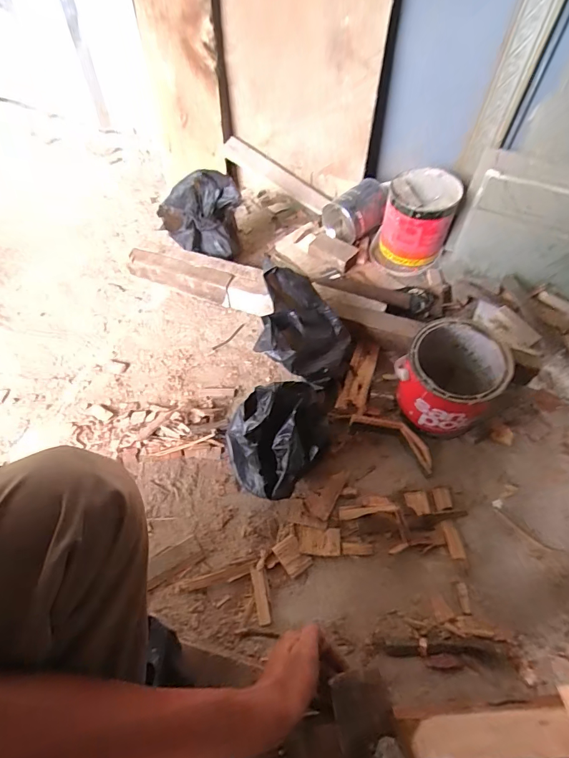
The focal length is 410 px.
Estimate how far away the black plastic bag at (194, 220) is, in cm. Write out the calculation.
Edge pixels: (207, 169), (207, 256)
Real size ≈ 18.3 cm
Apparent size = 256 − 169 = 87 px
Distance from the camera = focal length × real size / apparent size = 410 × 18.3 / 87 = 86.2 cm
